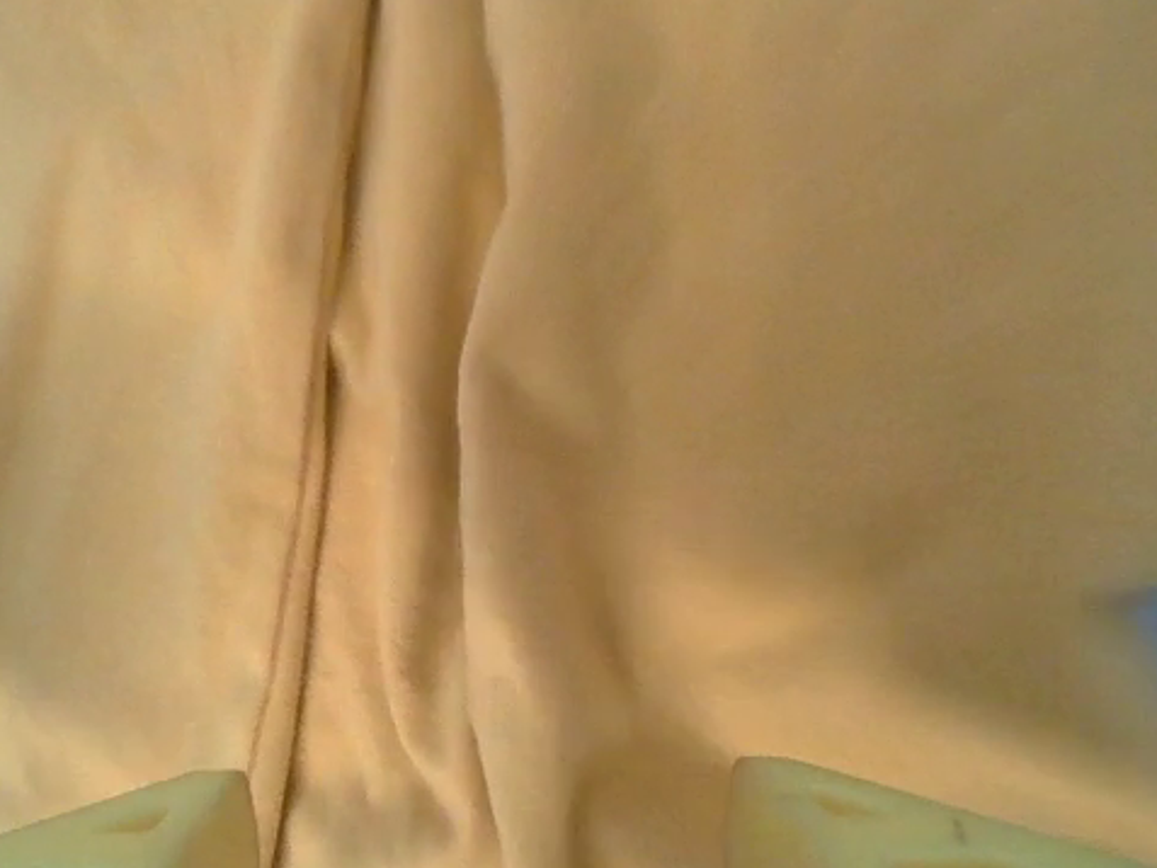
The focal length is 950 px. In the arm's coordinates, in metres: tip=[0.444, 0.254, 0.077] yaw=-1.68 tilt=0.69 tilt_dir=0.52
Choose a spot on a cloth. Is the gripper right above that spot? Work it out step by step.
Cloth: pixel (529, 343)
Where the gripper would land: (656, 714)
Error right in the image ≈ -0.018 m
Error up in the image ≈ 0.059 m
Image right, in the arm's axes = (cos(yaw), sin(yaw)) = (cos(-1.68), sin(-1.68)) = (-0.109, -0.994)
Image up, in the arm's axes = (-sin(yaw), cos(yaw)) = (0.994, -0.109)
Move = error right * image right + error up * image up = -0.018 * (-0.109, -0.994) + 0.059 * (0.994, -0.109) = (0.061, 0.011) m
Goal = tip + move = (0.444, 0.254) + (0.061, 0.011) = (0.505, 0.265) m
Length of the move = sqrt(0.061^2 + 0.011^2) = 0.062 m
Lined up (within 0.02 m)? 0.062 >= 0.02, so no
